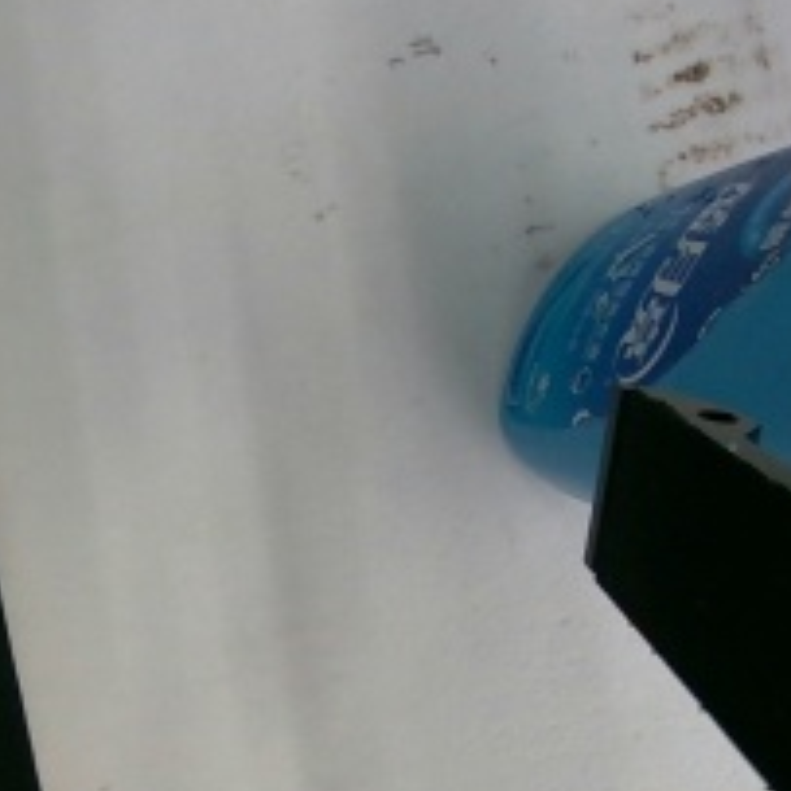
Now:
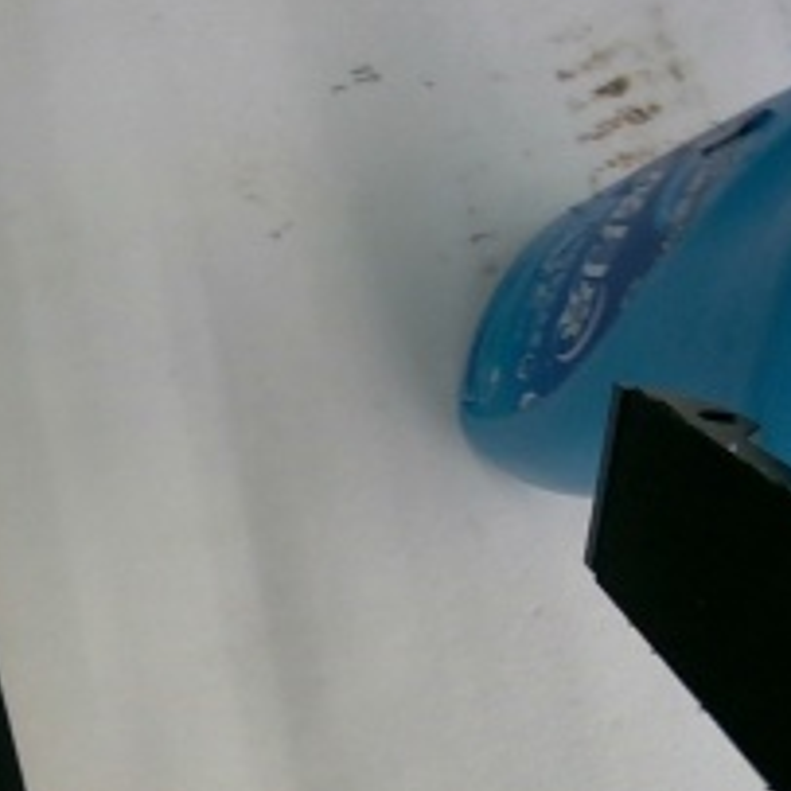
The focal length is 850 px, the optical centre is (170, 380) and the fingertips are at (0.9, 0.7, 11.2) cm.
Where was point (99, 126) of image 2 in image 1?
[139, 90]
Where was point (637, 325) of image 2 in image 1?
[716, 358]
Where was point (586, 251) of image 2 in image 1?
[657, 263]
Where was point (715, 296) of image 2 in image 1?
out of view
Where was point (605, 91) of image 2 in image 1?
[683, 76]
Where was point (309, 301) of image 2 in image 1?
[350, 289]
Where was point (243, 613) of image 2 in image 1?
[262, 605]
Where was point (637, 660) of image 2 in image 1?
[649, 666]
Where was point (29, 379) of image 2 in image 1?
[55, 356]
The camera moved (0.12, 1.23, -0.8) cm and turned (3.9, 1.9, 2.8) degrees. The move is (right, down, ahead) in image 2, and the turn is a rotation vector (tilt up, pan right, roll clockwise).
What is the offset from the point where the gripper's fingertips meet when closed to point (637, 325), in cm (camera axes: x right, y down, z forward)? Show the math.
Match in image 1: (716, 358)
Lens distortion: small
Corrected for the turn = (716, 358) rotated by (-3.9, -1.9, -2.8) degrees = (676, 390)
Shift in y = 390 − 325 = 65 px
Pixels from centre = 390 − 380 = 10 px
Depth = (focal length × move down − pixels from centre × move ahead) ÷ shift = (850 × 1.23 − 10 × (-0.8)) ÷ 65 = (1045.5 − (-8)) ÷ 65 = 1053.5 ÷ 65 = 16.2 cm
Right of the camera = (x − centre x) × depth ÷ focal length = (637 − 170) × 16.2 ÷ 850 = 8.9 cm
Down from the camera = (y − centre y) × depth ÷ focal length = (325 − 380) × 16.2 ÷ 850 = -1.0 cm
From the fingertips = (right, down, depth) − fingertips = (8.9, -1.0, 16.2) − (0.9, 0.7, 11.2) = (8.0, -1.7, 5.0) cm
If I closed now, would that point be between the fingertips? no
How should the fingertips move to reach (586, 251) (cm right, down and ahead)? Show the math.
Match in image 1: (657, 263)
Lens distortion: small
Corrected for the turn = (657, 263) rotated by (-3.9, -1.9, -2.8) degrees = (612, 301)
Shift in y = 301 − 251 = 50 px
Pixels from centre = 301 − 380 = -79 px
Depth = (focal length × move down − pixels from centre × move ahead) ÷ shift = (850 × 1.23 − (-79) × (-0.8)) ÷ 50 = (1045.5 − 63.2) ÷ 50 = 982.3 ÷ 50 = 19.6 cm
Right of the camera = (x − centre x) × depth ÷ focal length = (586 − 170) × 19.6 ÷ 850 = 9.6 cm
Down from the camera = (y − centre y) × depth ÷ focal length = (251 − 380) × 19.6 ÷ 850 = -3.0 cm
From the fingertips = (right, down, depth) − fingertips = (9.6, -3.0, 19.6) − (0.9, 0.7, 11.2) = (8.7, -3.7, 8.4) cm
If I closed now, would that point be between the fingertips? no
